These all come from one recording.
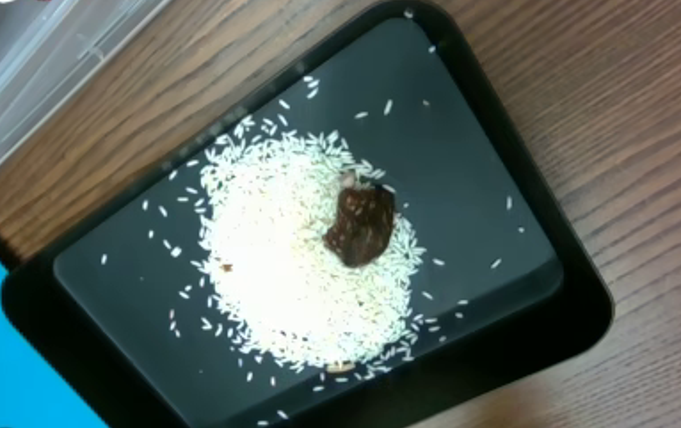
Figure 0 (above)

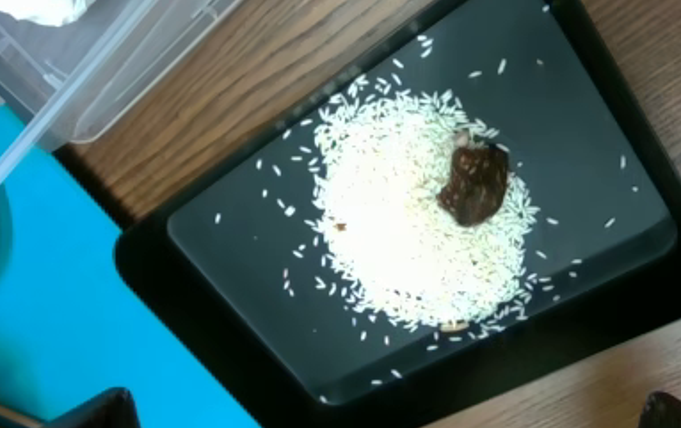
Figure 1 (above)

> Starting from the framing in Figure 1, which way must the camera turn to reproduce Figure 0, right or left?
right
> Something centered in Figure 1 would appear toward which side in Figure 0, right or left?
left
